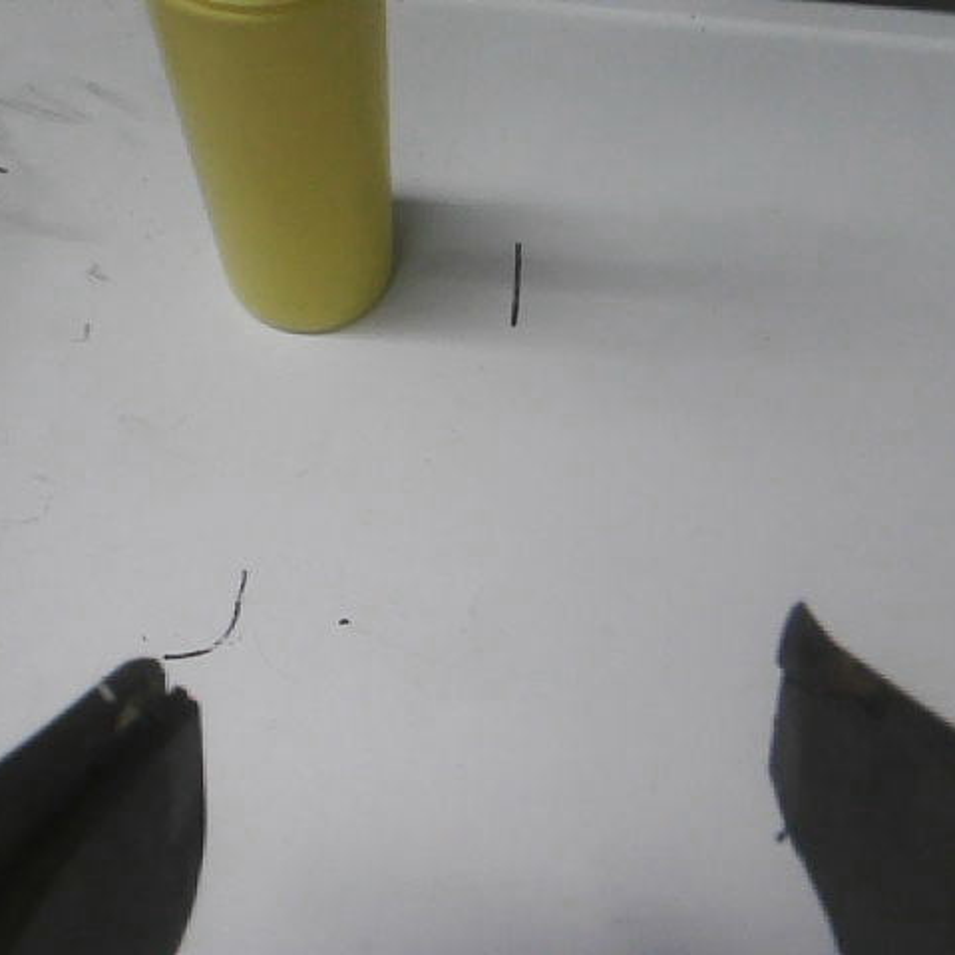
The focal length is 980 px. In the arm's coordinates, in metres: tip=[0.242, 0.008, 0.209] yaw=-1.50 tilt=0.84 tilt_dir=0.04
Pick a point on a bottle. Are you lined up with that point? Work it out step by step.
Bottle: at (279, 80)
Spot straight below the gripper: (466, 872)
Offset right in the image ≈ -0.045 m
Offset up in the image ≈ 0.172 m
Image right, in the arm's axes = (cos(yaw), sin(yaw)) = (cos(-1.50), sin(-1.50)) = (0.071, -0.997)
Image up, in the arm's axes = (-sin(yaw), cos(yaw)) = (0.997, 0.071)
Move = offset right * image right + offset up * image up = -0.045 * (0.071, -0.997) + 0.172 * (0.997, 0.071) = (0.168, 0.057) m
New position = tip + move = (0.242, 0.008) + (0.168, 0.057) = (0.410, 0.065) m
Distance to move = sqrt(0.168^2 + 0.057^2) = 0.177 m
Lined up (within 0.02 m)? 0.177 >= 0.02, so no
